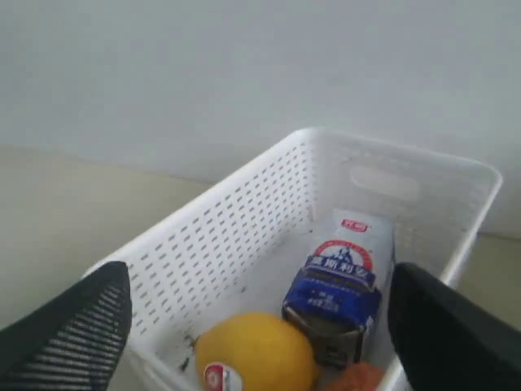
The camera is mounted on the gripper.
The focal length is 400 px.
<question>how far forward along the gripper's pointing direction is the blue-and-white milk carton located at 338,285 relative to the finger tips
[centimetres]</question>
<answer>The blue-and-white milk carton located at 338,285 is 9.1 cm ahead.</answer>
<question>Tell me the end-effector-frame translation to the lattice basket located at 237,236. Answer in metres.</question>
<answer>The fingertips will meet the lattice basket located at 237,236 after a gripper-frame move of 0.013 m left, 0.065 m down and 0.151 m forward.</answer>
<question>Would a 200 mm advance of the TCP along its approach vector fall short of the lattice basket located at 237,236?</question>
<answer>no</answer>
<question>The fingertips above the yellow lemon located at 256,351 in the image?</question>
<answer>Yes.</answer>
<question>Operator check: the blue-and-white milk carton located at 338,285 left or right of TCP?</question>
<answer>Right for the blue-and-white milk carton located at 338,285.</answer>
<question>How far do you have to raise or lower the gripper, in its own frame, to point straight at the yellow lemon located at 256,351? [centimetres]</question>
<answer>For the arm to point straight at the yellow lemon located at 256,351, its up/down shift in gripper coordinates is 7.7 cm down.</answer>
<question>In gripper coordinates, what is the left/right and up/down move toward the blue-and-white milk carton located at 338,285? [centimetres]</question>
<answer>The alignment correction needed for the blue-and-white milk carton located at 338,285 in the gripper's own frame is 4.6 cm right and 6.4 cm down.</answer>
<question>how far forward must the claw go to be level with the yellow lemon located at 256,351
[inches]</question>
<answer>2.2 in ahead.</answer>
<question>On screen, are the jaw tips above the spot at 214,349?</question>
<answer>Yes.</answer>
